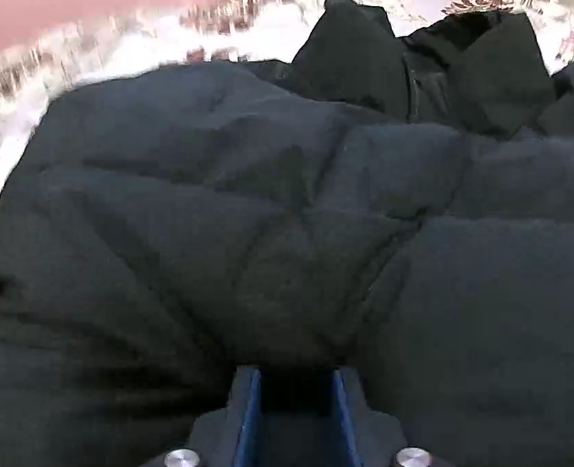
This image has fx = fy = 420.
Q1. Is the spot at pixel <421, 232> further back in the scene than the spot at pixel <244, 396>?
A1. Yes.

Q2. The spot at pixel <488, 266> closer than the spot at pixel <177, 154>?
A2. Yes.

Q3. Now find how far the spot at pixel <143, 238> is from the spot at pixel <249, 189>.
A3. 1.6 inches.

